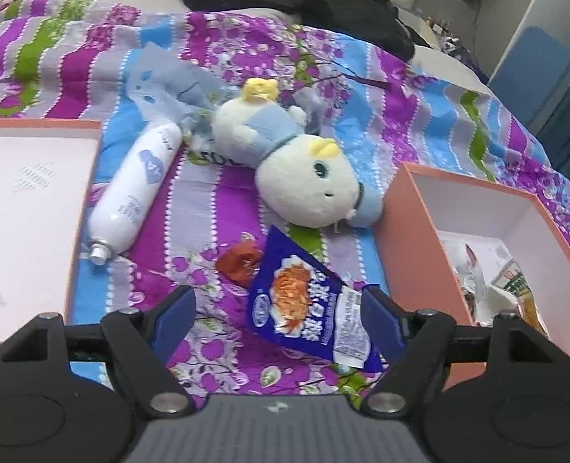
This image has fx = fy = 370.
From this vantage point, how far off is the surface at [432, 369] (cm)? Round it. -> The z-distance from the camera to the surface at [432, 369] is 7 centimetres.
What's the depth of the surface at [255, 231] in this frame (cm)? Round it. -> The range from the camera to the surface at [255, 231] is 47 centimetres.
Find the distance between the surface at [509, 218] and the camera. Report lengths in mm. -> From the viewpoint of this photo, the surface at [509, 218] is 584 millimetres away.
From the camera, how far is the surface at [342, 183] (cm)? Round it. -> Along the camera's viewing axis, the surface at [342, 183] is 46 centimetres out.
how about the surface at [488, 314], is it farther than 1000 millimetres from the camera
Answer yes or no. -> no
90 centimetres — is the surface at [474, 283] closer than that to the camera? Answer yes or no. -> yes
